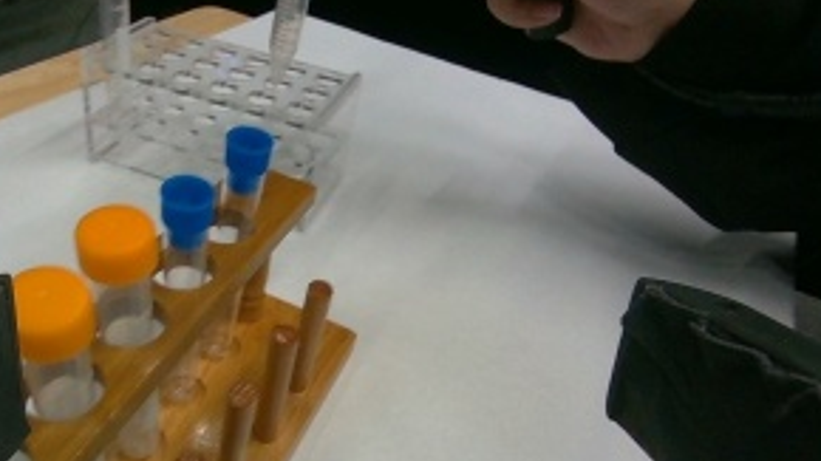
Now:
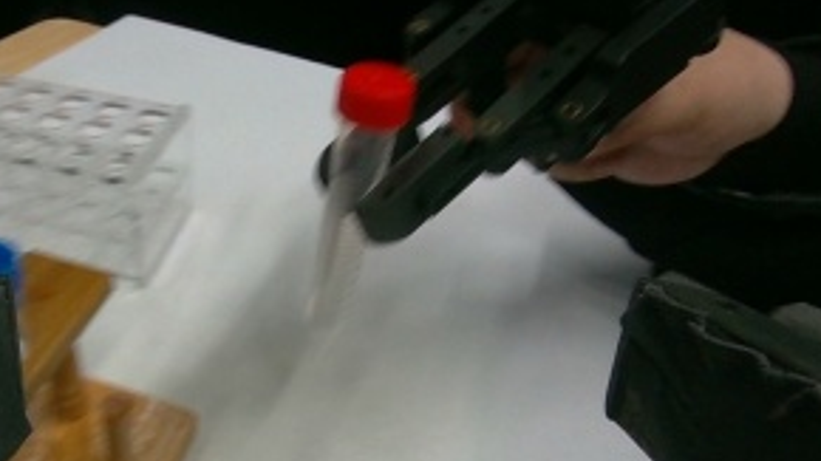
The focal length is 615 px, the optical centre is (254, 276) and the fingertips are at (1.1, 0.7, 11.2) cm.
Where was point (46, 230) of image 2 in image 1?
[221, 170]
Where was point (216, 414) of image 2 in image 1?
[371, 337]
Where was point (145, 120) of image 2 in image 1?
[320, 82]
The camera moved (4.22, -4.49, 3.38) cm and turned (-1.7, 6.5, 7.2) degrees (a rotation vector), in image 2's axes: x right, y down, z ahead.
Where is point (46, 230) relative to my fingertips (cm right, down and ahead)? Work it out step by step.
In image 1: (221, 170)
Lens distortion: small
With the camera's turn undone = (221, 170) rotated by (1.7, -6.5, -7.2) degrees = (136, 159)
Shift in x = 136 - 46 = 90 px
Pixels from centre = 136 - 254 = -118 px
Depth = (focal length · move right - pixels from centre · move ahead) / shift = (615 · 4.22 - (-118) · 3.38) / 90 = (2595.3 - (-398.84)) / 90 = 2994.14 / 90 = 33.3 cm
Right of the camera = (x - centre x) · depth / focal length = (46 - 254) · 33.3 / 615 = -11.3 cm
Down from the camera = (y - centre y) · depth / focal length = (230 - 276) · 33.3 / 615 = -2.5 cm
Offset = (right, down, depth) - fingertips = (-11.3, -2.5, 33.3) - (1.1, 0.7, 11.2) = (-12.4, -3.2, 22.1) cm
Is that point where the fingertips would close? no
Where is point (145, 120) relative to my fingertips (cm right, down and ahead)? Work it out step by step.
In image 1: (320, 82)
Lens distortion: small
With the camera's turn undone = (320, 82) rotated by (1.7, -6.5, -7.2) degrees = (224, 60)
Shift in x = 224 - 145 = 79 px
Pixels from centre = 224 - 254 = -30 px
Depth = (focal length · move right - pixels from centre · move ahead) / shift = (615 · 4.22 - (-30) · 3.38) / 79 = (2595.3 - (-101.4)) / 79 = 2696.7 / 79 = 34.1 cm
Right of the camera = (x - centre x) · depth / focal length = (145 - 254) · 34.1 / 615 = -6.0 cm
Down from the camera = (y - centre y) · depth / focal length = (120 - 276) · 34.1 / 615 = -8.6 cm
Offset = (right, down, depth) - fingertips = (-6.0, -8.6, 34.1) - (1.1, 0.7, 11.2) = (-7.1, -9.3, 22.9) cm
Is that point where the fingertips would close? no
